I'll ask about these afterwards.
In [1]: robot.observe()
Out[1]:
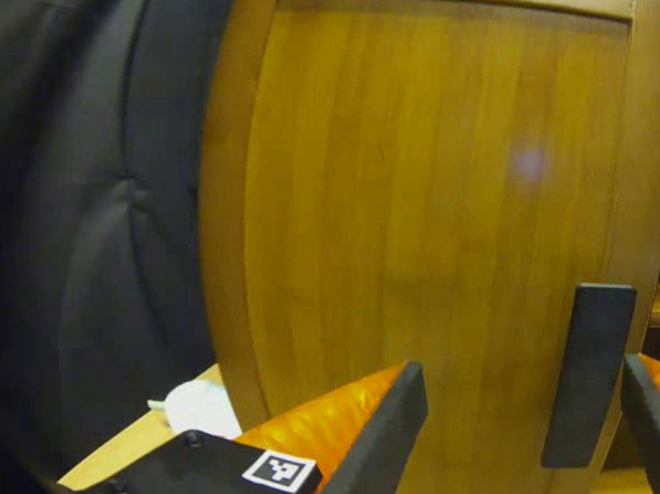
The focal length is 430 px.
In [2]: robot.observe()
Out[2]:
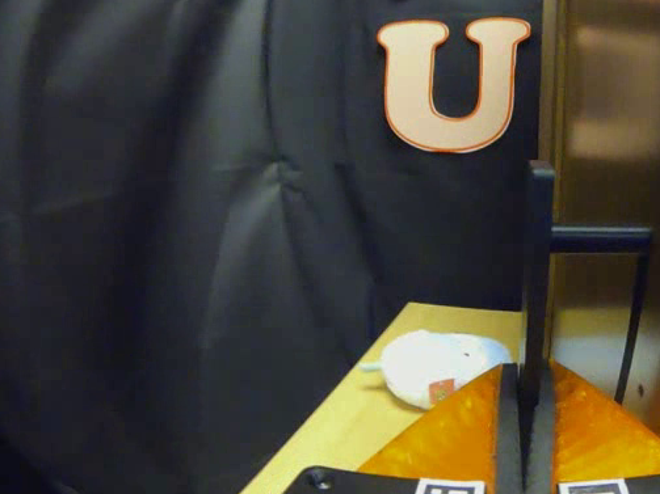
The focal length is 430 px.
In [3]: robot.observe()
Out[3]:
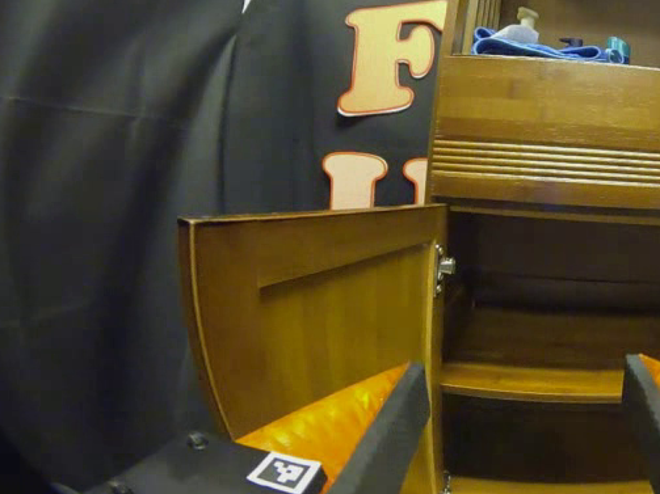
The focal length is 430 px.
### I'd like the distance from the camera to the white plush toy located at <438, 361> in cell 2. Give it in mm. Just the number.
547

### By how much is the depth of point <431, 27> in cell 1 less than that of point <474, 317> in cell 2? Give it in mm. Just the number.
638

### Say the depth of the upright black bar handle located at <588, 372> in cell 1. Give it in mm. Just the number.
199

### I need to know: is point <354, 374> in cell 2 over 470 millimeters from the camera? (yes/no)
Yes.

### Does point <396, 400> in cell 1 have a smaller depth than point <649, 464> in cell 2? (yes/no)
No.

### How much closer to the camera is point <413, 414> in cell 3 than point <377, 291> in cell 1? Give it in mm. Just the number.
105

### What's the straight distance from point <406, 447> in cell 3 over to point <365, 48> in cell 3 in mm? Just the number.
998

